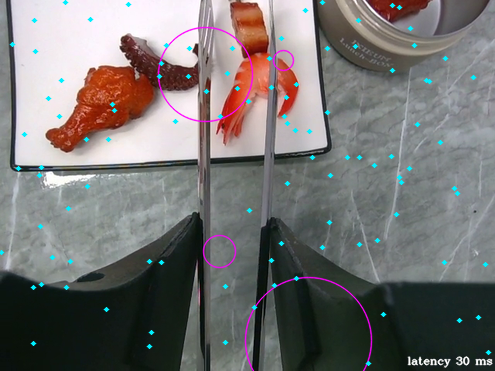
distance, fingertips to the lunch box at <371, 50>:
162 millimetres.
